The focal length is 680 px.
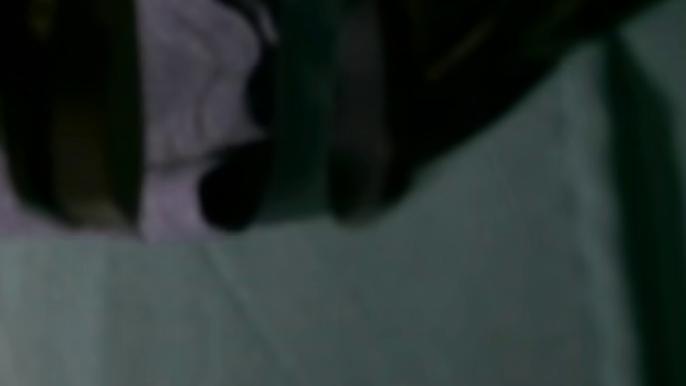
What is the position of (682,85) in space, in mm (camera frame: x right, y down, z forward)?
(61, -21, 140)

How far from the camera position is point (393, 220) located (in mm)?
166

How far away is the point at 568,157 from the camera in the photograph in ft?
0.49

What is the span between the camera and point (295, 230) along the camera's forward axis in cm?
18.0

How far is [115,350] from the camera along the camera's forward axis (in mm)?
210

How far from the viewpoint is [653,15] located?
0.14m

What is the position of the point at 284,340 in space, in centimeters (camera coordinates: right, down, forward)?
(-1.5, 3.8, 17.8)

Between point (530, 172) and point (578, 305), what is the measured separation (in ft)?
0.09

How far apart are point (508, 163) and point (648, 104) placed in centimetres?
2.7

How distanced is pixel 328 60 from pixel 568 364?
8.6 cm

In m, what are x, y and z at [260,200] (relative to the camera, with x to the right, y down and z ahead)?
(-0.022, 0.003, 0.184)

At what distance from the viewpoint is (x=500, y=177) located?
155mm

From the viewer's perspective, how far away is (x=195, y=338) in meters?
0.19

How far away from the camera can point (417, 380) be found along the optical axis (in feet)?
0.53

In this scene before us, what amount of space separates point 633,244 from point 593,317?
0.01m

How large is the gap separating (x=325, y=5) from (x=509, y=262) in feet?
0.26

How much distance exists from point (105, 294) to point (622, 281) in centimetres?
14.6

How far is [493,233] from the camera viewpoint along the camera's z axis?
15.4 cm
